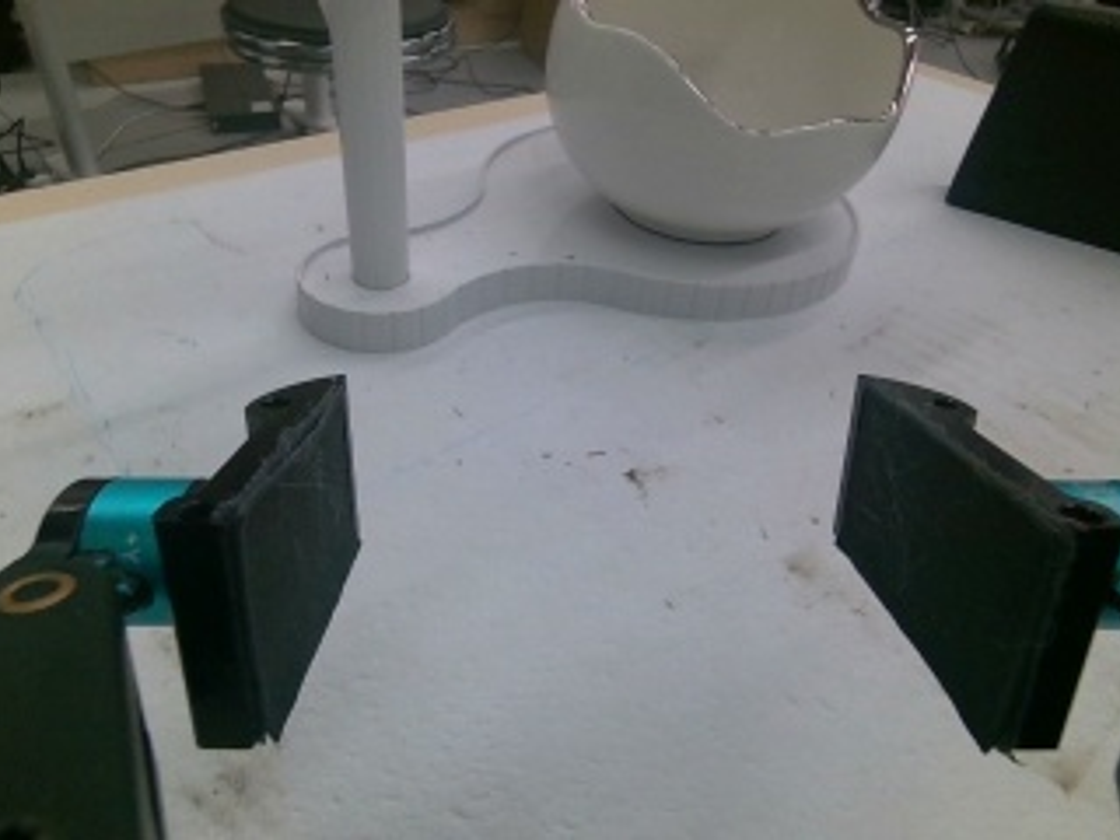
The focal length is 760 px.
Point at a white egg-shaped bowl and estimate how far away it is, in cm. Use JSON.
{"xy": [663, 131], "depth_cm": 25.6}
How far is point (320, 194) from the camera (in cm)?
34.4
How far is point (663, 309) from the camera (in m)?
0.286
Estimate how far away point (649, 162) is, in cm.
26.9
